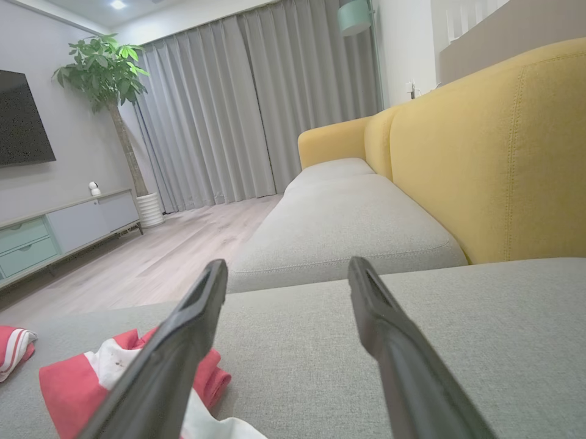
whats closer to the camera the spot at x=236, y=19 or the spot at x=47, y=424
spot at x=47, y=424

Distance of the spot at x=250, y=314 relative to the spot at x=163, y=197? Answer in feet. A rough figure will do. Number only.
14

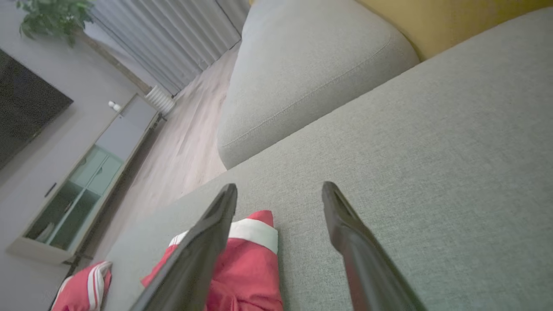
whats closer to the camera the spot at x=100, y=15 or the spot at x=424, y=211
spot at x=424, y=211

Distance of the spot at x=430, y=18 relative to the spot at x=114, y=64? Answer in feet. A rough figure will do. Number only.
12

